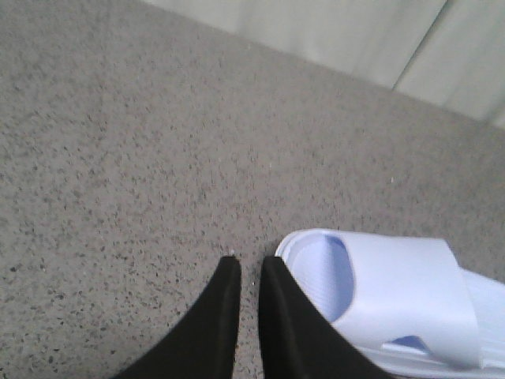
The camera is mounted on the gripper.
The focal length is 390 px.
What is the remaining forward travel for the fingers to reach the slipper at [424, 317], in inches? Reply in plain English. In the pointing direction, the distance still to close between the jaws and the slipper at [424, 317] is 4 in.
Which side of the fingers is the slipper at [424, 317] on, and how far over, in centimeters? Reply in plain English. The off-center distance of the slipper at [424, 317] from the gripper centerline is 11 cm to the right.
